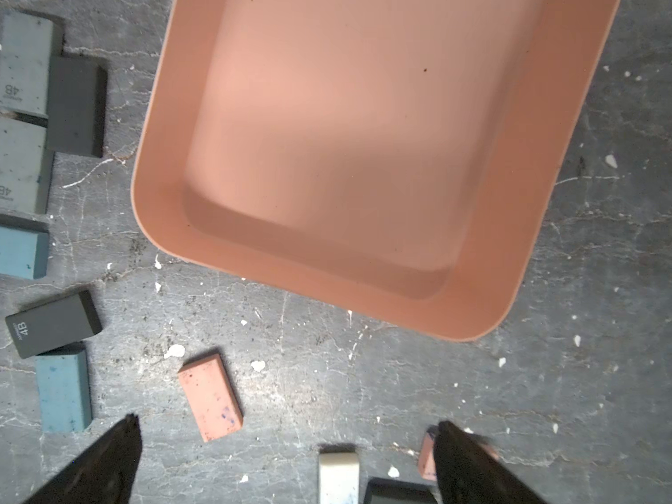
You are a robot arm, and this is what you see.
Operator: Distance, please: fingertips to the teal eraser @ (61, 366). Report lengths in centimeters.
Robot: Roughly 15.3 cm
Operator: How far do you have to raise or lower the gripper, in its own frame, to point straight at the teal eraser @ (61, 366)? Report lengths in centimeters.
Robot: Down by 3.8 cm
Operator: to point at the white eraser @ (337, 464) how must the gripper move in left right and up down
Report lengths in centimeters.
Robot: Right by 2.8 cm / down by 10.3 cm
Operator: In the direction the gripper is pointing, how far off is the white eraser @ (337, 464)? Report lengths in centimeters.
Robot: Roughly 5.4 cm
